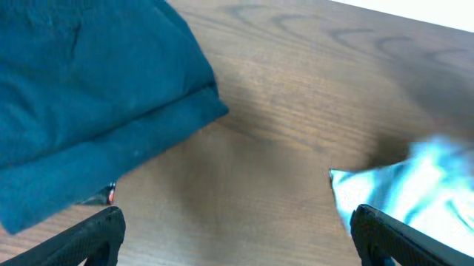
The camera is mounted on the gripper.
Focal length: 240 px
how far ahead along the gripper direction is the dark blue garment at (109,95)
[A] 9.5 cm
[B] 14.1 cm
B
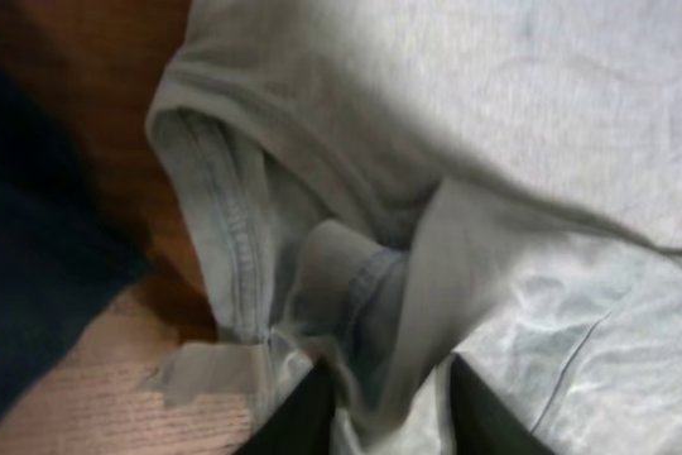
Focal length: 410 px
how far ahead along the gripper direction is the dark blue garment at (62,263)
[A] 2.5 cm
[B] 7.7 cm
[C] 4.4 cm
A
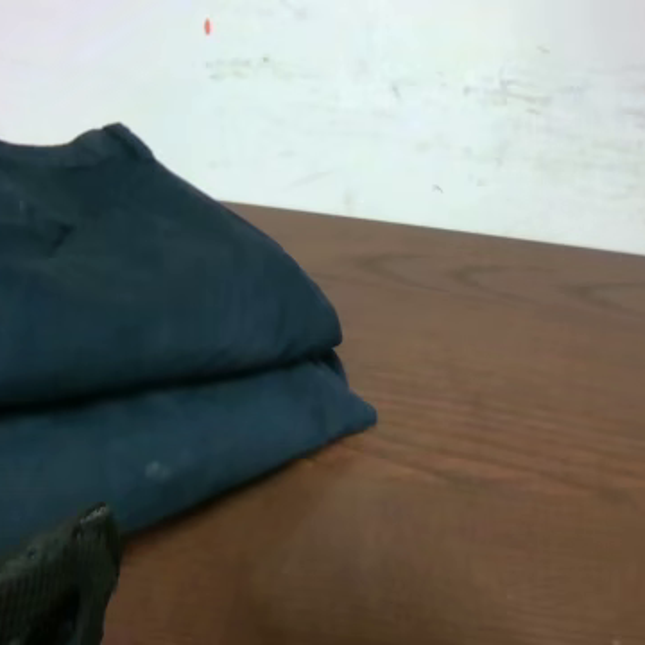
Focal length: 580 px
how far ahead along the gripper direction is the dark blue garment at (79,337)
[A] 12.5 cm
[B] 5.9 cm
A
